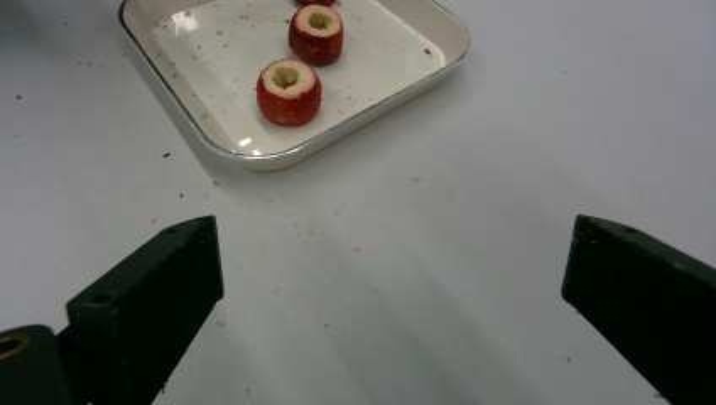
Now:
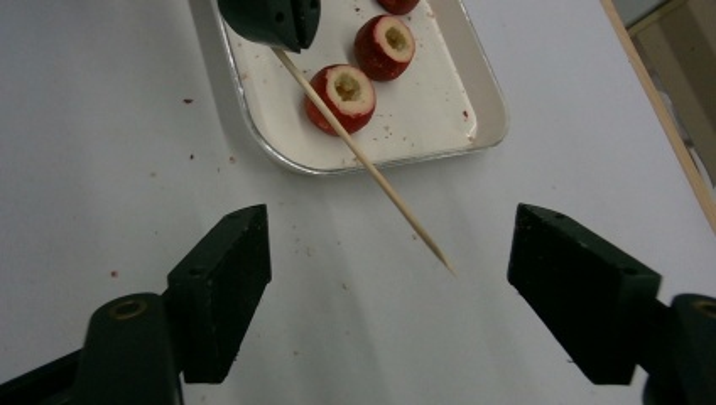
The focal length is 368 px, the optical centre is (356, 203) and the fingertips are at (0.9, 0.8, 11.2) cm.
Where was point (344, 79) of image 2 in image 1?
[282, 74]
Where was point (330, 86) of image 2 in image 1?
[267, 83]
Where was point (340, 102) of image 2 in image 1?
[281, 91]
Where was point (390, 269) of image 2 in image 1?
[401, 216]
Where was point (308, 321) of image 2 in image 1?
[329, 292]
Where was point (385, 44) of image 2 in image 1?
[310, 29]
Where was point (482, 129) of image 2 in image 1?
[447, 54]
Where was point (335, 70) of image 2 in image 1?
[269, 69]
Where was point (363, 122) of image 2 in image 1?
[315, 98]
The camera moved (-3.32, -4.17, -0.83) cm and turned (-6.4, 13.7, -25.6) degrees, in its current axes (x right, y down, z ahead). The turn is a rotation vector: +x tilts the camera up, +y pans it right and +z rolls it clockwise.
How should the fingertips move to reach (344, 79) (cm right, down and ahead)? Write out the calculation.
In image 1: (282, 74)
Lens distortion: small
Without the rotation = (282, 74) rotated by (6.4, -13.7, 25.6) degrees = (263, -26)
Disparity in y = -26 - 79 = -105 px
Pixels from centre = -26 - 203 = -229 px
Depth = (focal length * move down - pixels from centre * move ahead) / disparity = (368 * (-4.17) - (-229) * (-0.83)) / (-105) = (-1534.56 - 190.07) / (-105) = -1724.63 / (-105) = 16.4 cm
Right of the camera = (x - centre x) * depth / focal length = (344 - 356) * 16.4 / 368 = -0.5 cm
Down from the camera = (y - centre y) * depth / focal length = (79 - 203) * 16.4 / 368 = -5.5 cm
Offset = (right, down, depth) - fingertips = (-0.5, -5.5, 16.4) - (0.9, 0.8, 11.2) = (-1.4, -6.3, 5.2) cm
Is that point where the fingertips would close? no
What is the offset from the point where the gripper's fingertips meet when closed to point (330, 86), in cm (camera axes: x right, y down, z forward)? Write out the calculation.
In image 1: (267, 83)
Lens distortion: small
Without the rotation = (267, 83) rotated by (6.4, -13.7, 25.6) degrees = (243, -26)
Disparity in y = -26 - 86 = -112 px
Pixels from centre = -26 - 203 = -229 px
Depth = (focal length * move down - pixels from centre * move ahead) / disparity = (368 * (-4.17) - (-229) * (-0.83)) / (-112) = (-1534.56 - 190.07) / (-112) = -1724.63 / (-112) = 15.4 cm
Right of the camera = (x - centre x) * depth / focal length = (330 - 356) * 15.4 / 368 = -1.1 cm
Down from the camera = (y - centre y) * depth / focal length = (86 - 203) * 15.4 / 368 = -4.9 cm
Offset = (right, down, depth) - fingertips = (-1.1, -4.9, 15.4) - (0.9, 0.8, 11.2) = (-2.0, -5.7, 4.2) cm
Is that point where the fingertips would close? no
